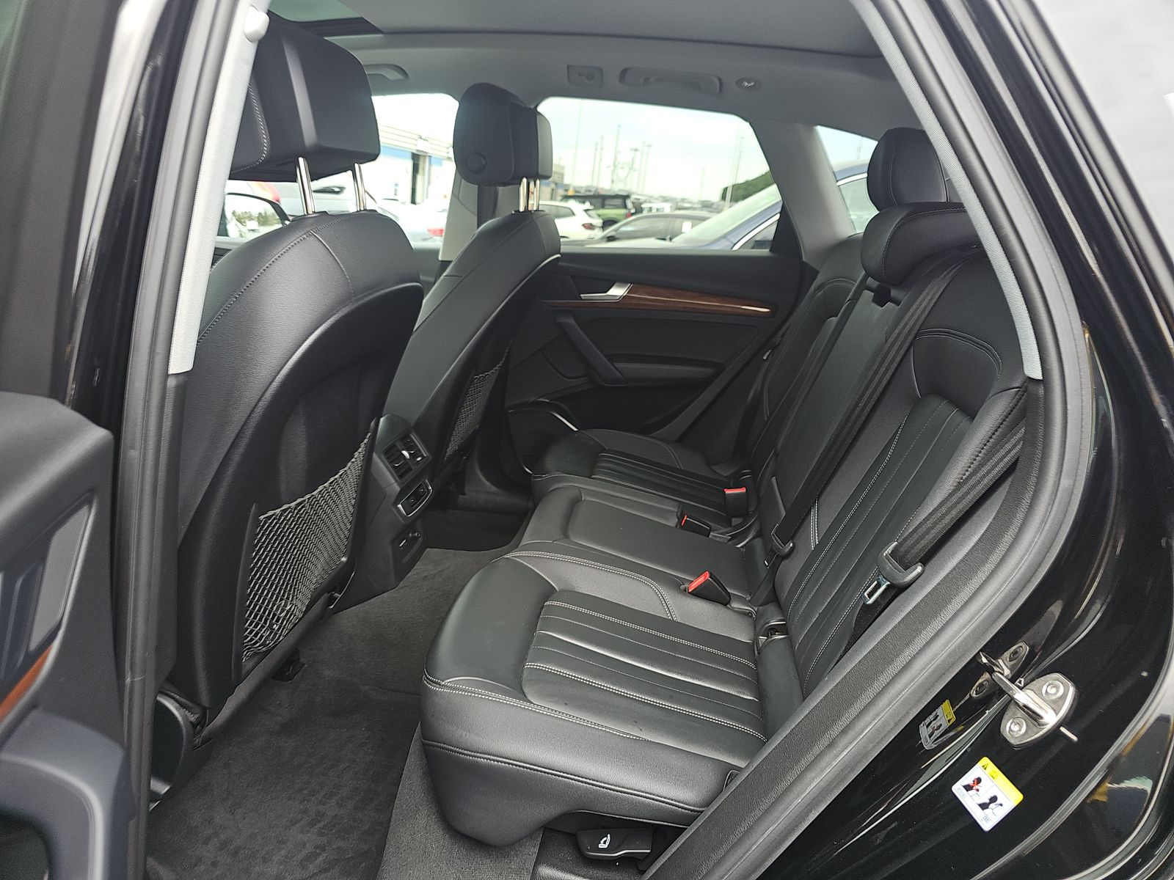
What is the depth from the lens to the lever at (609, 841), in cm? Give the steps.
Edges: (577, 844), (652, 843)
Actual size across the view ≈ 10.1 cm
Apparent size = sqrt((652 - 577)^2 + (844 - 843)^2) = 75 px
Focal length ≈ 780 px
Distance = focal length * actual size / apparent size = 780 * 10.1 / 75 = 105.0 cm
